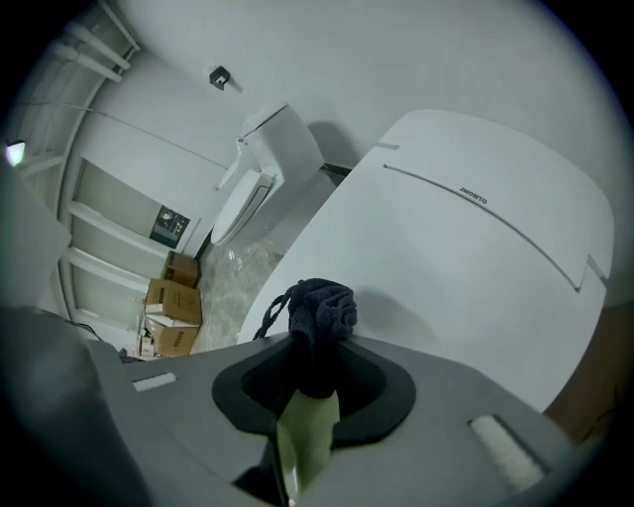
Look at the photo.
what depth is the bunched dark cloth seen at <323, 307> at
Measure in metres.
Maybe 0.097 metres.
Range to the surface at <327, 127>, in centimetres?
61.2 centimetres, roughly.
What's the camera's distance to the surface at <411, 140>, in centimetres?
Around 18.0 centimetres.
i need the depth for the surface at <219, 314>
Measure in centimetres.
About 126.7 centimetres.
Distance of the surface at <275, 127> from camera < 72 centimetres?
Yep.
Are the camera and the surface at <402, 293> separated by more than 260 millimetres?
Nope.
